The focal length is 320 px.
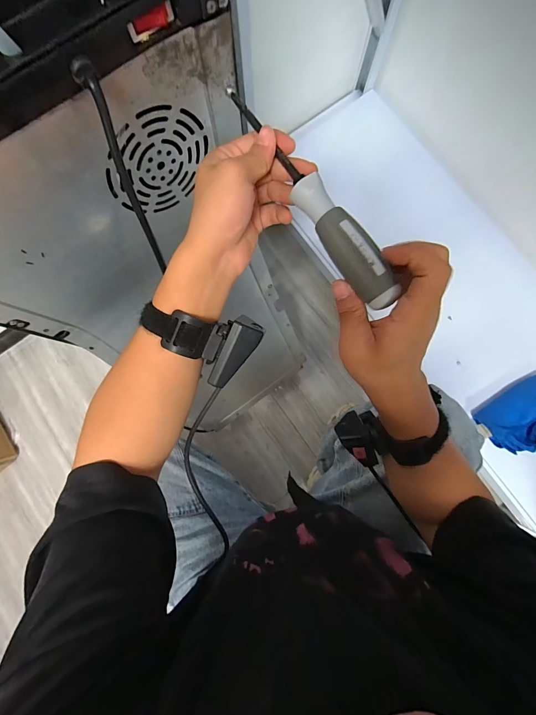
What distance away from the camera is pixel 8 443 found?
83.4cm

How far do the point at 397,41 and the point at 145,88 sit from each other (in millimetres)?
809

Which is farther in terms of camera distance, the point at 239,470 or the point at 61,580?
the point at 239,470

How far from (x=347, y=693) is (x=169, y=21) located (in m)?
0.427

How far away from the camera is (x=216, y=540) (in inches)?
19.59

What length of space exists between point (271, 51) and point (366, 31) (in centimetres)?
26.2

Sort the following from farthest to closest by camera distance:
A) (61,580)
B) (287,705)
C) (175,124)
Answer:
(175,124) → (61,580) → (287,705)

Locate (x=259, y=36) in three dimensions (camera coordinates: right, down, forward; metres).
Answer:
(-0.016, -0.628, 0.619)

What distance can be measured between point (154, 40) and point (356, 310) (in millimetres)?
222

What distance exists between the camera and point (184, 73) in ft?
0.757

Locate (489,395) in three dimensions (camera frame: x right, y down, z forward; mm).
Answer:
(498, 85, 710)

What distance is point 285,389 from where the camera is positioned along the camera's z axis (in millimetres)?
869

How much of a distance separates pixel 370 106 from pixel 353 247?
0.852 metres

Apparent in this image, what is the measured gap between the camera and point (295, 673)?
0.196 meters

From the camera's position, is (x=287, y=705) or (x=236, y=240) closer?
(x=287, y=705)

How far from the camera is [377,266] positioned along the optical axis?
0.225m

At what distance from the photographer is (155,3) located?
0.616 ft

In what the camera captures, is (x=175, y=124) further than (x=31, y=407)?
No

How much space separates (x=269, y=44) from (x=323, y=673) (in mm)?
932

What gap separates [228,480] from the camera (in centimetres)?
61.5

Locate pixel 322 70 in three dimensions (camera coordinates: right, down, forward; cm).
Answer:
(12.5, -65.4, 72.1)

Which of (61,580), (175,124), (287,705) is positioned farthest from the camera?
(175,124)

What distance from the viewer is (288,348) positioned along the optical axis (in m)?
0.718
